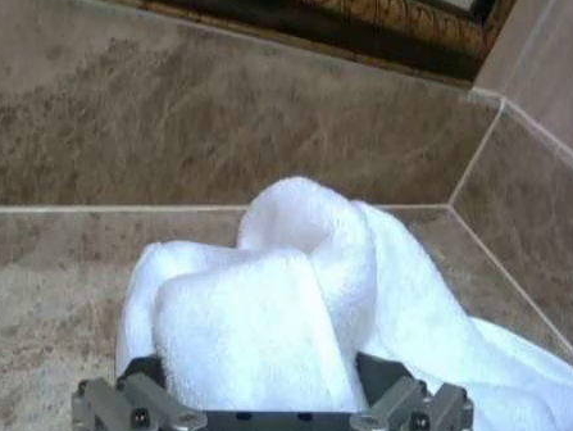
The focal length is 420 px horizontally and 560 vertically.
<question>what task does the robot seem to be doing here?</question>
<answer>picking up or moving a white towel</answer>
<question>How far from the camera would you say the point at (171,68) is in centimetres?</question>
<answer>Estimated at 26.7 centimetres.</answer>
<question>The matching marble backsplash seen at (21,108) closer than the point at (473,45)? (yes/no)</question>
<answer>Yes</answer>
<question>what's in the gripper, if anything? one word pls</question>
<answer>Towel</answer>
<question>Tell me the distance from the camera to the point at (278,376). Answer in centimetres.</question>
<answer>Looks like 16.2 centimetres.</answer>
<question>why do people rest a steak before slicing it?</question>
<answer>Resting lets the juices settle back into the meat so fewer run out when it's cut.</answer>
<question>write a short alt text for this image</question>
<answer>A robot gripper with a bunched white cloth against brown stone-look tiles.</answer>
